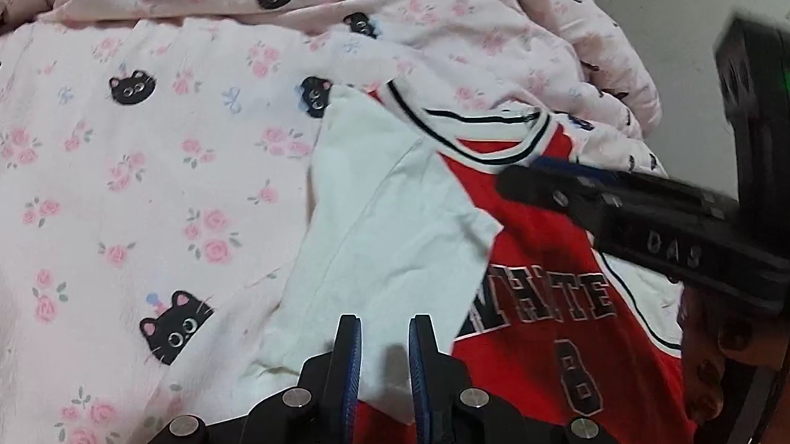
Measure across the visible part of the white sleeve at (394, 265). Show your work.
Actual size ≈ 8.5 cm
Opposite edges: (305, 239), (475, 289)
Apparent size = √((475 − 305)² + (289 − 239)²) = 177 px
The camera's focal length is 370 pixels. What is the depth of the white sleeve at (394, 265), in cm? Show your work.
Depth = focal length × actual size ÷ apparent size = 370 × 8.5 ÷ 177 = 17.8 cm
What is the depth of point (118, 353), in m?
0.106
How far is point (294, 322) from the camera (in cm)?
13.6
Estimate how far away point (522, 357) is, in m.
0.170
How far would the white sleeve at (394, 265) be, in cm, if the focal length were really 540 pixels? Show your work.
Depth = focal length × actual size ÷ apparent size = 540 × 8.5 ÷ 177 = 25.9 cm
